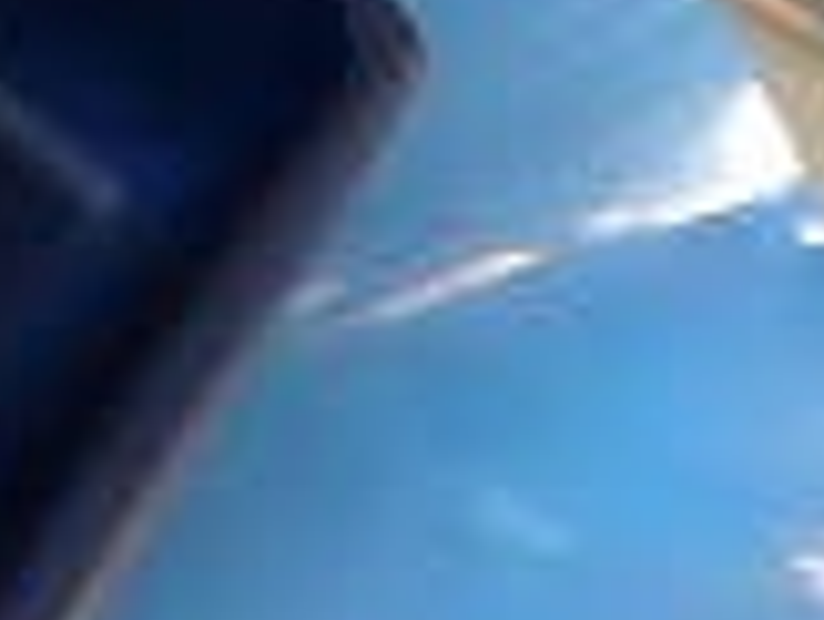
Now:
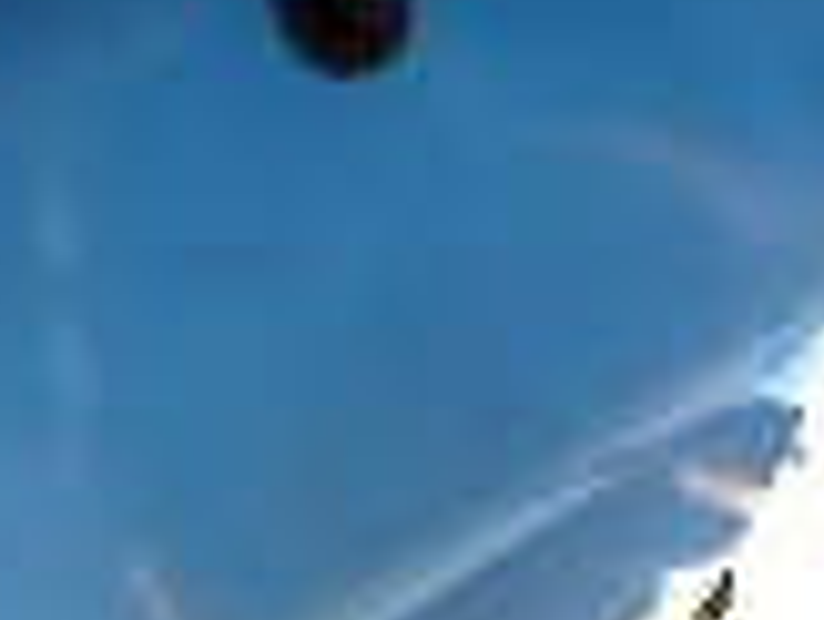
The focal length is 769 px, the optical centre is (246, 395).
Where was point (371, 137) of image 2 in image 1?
out of view
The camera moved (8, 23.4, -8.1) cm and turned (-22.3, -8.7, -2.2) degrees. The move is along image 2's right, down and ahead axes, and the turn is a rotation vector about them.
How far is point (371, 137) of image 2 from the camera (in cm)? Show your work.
In image 1: out of view, so can't triangulate
Depth by eye ≈ 36.7 cm
